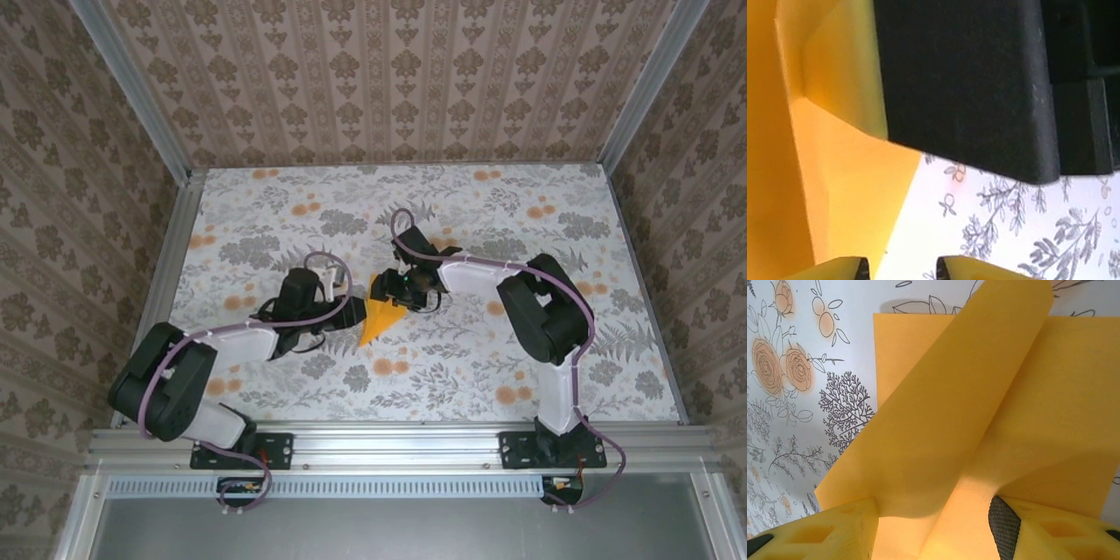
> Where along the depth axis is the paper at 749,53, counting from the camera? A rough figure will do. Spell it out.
Fourteen centimetres
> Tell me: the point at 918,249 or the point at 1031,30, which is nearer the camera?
The point at 1031,30
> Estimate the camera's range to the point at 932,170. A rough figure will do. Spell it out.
Twenty centimetres
